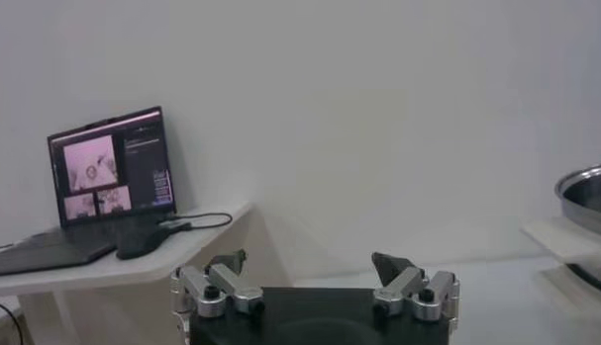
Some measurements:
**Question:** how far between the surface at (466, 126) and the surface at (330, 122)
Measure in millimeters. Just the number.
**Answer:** 268

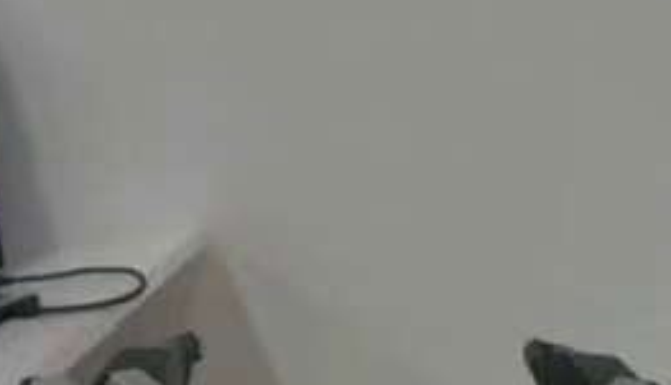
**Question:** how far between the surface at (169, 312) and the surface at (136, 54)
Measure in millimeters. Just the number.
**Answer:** 236

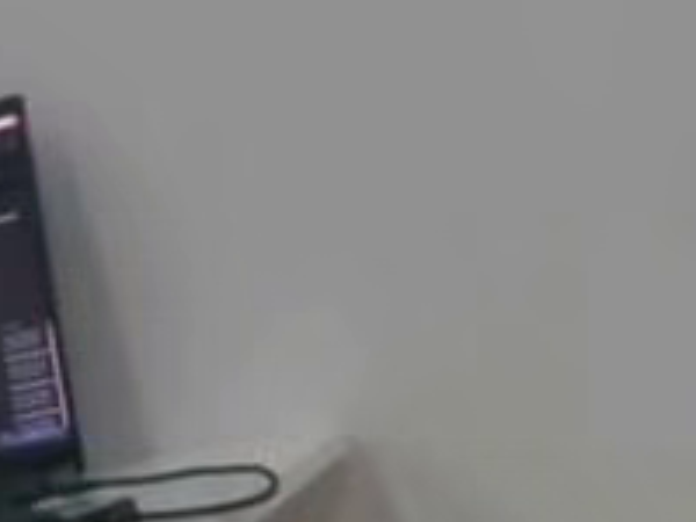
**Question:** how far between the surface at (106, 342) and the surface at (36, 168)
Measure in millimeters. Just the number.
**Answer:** 125

